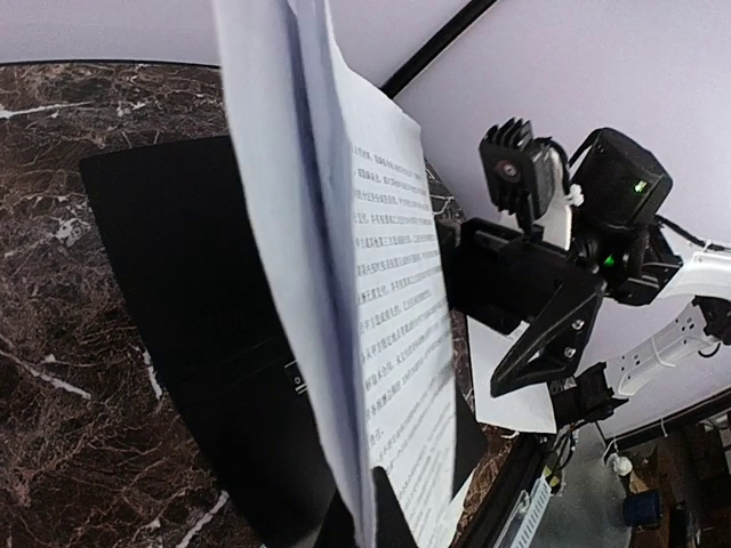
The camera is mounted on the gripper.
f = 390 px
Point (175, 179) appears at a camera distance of 36 cm.
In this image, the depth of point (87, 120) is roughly 32 cm.
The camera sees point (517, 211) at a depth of 22 cm.
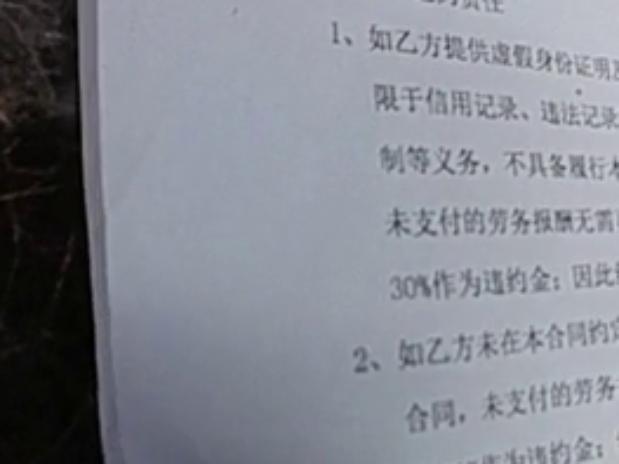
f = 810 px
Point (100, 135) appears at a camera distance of 10 cm.
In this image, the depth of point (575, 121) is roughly 13 cm.
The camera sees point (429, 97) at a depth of 12 cm.
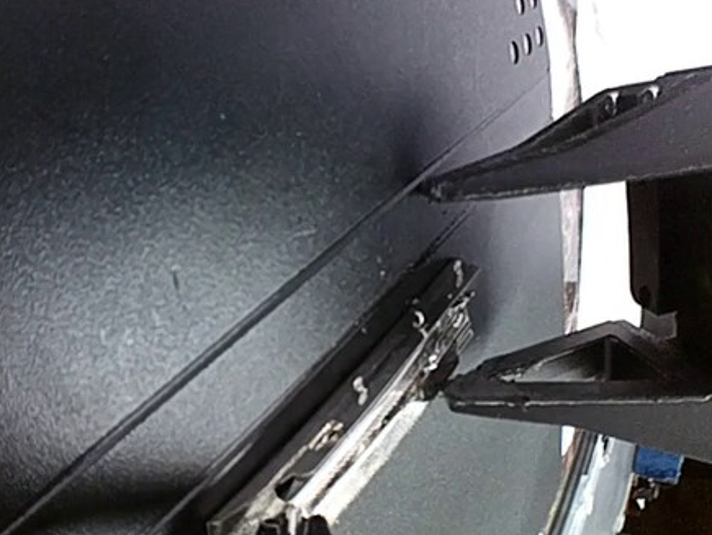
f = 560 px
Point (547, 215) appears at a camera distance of 27 cm.
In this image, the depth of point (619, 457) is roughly 65 cm.
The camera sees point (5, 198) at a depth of 6 cm.
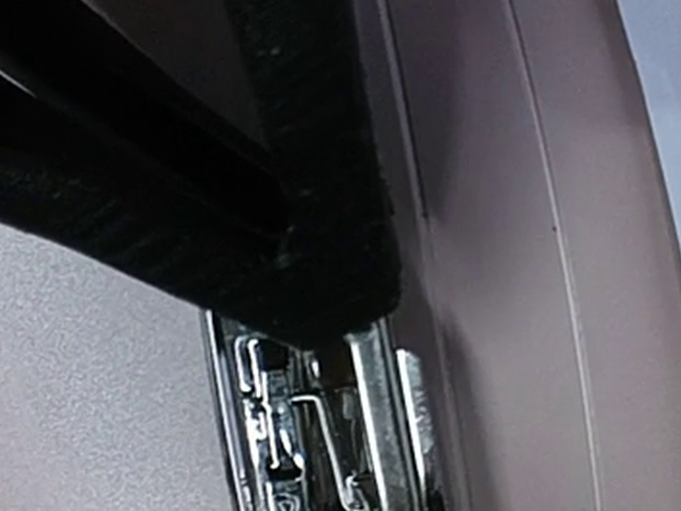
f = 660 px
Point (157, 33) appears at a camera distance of 11 cm.
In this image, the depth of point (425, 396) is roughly 9 cm.
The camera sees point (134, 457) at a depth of 10 cm.
